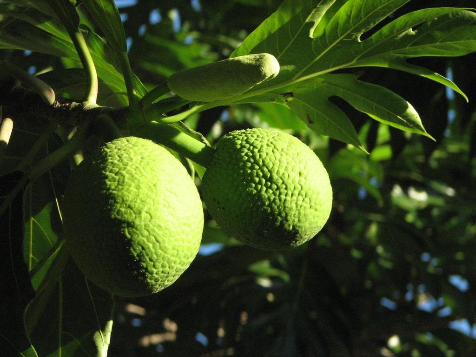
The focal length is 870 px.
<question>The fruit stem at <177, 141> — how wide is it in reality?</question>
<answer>2.1 centimeters</answer>
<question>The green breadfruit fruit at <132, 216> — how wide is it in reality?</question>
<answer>14.9 centimeters</answer>
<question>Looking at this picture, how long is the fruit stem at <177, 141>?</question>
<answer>8.1 centimeters</answer>
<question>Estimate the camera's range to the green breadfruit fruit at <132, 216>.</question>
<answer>80.1 centimeters</answer>
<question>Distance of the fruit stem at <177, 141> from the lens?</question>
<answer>91.3 centimeters</answer>
